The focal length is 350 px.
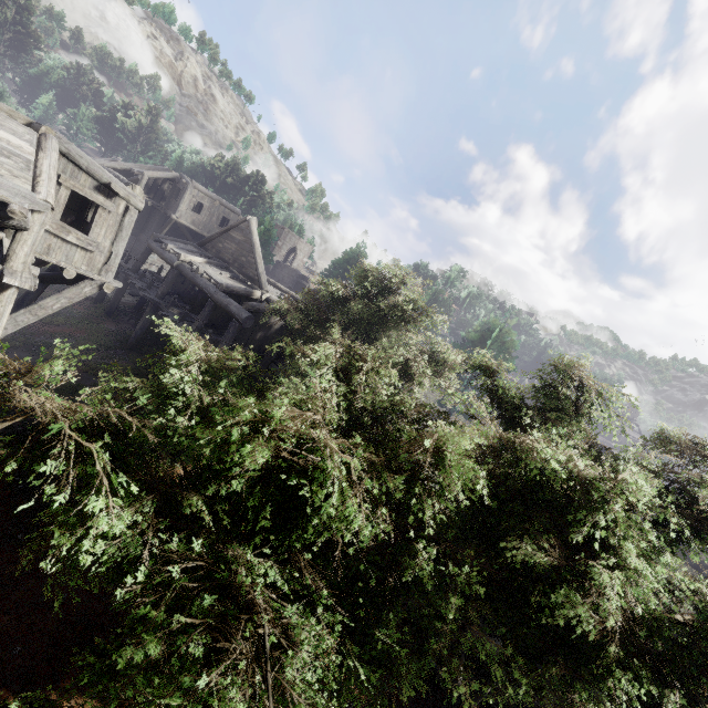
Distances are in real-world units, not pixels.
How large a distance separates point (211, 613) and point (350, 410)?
341 centimetres

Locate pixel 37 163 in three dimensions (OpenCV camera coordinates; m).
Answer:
(-7.25, -4.36, 8.09)

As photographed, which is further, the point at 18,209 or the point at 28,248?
the point at 28,248

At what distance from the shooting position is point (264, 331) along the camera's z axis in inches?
722

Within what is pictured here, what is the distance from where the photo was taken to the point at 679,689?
601 cm

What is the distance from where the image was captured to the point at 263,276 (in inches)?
720

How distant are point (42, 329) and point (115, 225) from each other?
11071mm

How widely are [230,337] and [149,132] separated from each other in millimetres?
62462

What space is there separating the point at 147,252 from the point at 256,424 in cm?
2266

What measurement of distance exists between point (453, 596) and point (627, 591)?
2.05m

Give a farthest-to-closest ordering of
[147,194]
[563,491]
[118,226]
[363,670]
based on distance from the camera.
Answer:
[147,194] > [118,226] > [563,491] > [363,670]

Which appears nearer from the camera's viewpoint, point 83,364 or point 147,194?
point 83,364

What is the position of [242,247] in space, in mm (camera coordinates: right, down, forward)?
(-6237, -5989, 19859)

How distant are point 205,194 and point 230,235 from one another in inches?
389

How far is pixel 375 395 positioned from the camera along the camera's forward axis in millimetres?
6188

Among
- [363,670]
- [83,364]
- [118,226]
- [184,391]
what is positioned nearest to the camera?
[363,670]

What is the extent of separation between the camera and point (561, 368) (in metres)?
6.88

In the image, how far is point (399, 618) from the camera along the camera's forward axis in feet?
13.7

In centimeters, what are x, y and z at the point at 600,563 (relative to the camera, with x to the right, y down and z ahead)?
(308, 262, 443)

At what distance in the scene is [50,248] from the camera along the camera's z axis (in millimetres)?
9859

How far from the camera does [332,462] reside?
3.05m

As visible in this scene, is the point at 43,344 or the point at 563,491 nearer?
the point at 563,491

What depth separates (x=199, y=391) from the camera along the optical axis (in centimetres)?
574
